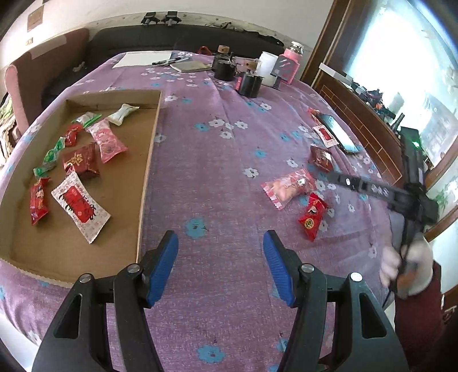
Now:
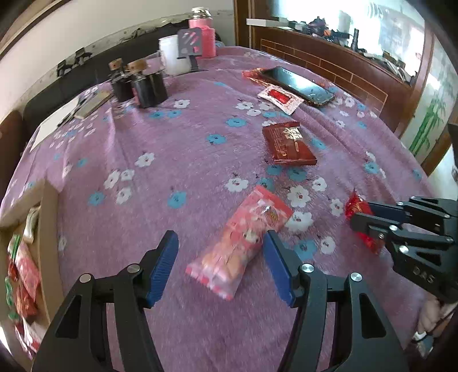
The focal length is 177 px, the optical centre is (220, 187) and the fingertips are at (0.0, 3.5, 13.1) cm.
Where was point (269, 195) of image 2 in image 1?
[308, 175]
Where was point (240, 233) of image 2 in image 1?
[295, 180]
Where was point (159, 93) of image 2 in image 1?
[253, 91]
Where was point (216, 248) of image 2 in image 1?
[282, 180]
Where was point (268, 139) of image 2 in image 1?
[312, 152]
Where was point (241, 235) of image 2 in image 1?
[295, 181]
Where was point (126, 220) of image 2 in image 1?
[226, 148]
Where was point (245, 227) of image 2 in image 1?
[297, 179]
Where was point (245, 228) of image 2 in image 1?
[297, 179]
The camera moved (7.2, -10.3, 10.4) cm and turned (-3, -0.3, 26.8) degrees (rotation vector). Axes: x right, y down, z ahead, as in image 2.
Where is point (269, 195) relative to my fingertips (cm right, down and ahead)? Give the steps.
Same point in image 1: (308, 175)
Lens distortion: too large to triangulate
Depth by eye ≈ 15.2 cm
Right of the camera = (x - centre x) * depth / focal length = (269 - 220) * 15.2 / 177 = 4.2 cm
Down from the camera = (y - centre y) * depth / focal length = (195 - 187) * 15.2 / 177 = 0.7 cm
Offset = (right, down, depth) - fingertips = (4.2, 0.7, 15.2) - (0.0, 3.5, 13.1) = (4.2, -2.8, 2.1) cm
Would the fingertips close on that exact spot? no
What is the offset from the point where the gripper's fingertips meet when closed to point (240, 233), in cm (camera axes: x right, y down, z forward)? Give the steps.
Same point in image 1: (295, 180)
Lens distortion: small
With the camera's turn undone = (295, 180) rotated by (3, 0.3, -26.8) degrees = (283, 137)
Disparity in y = 137 - 233 = -96 px
Pixels from centre = 137 - 187 = -50 px
Depth = (focal length * move down - pixels from centre * move ahead) / disparity = (177 * (-10.3) - (-50) * 10.4) / (-96) = (-1823.1 - (-520)) / (-96) = -1303.1 / (-96) = 13.6 cm
Right of the camera = (x - centre x) * depth / focal length = (240 - 220) * 13.6 / 177 = 1.5 cm
Down from the camera = (y - centre y) * depth / focal length = (233 - 187) * 13.6 / 177 = 3.5 cm
Offset = (right, down, depth) - fingertips = (1.5, 3.5, 13.6) - (0.0, 3.5, 13.1) = (1.5, 0.0, 0.5) cm
Would the fingertips close on that exact spot? yes
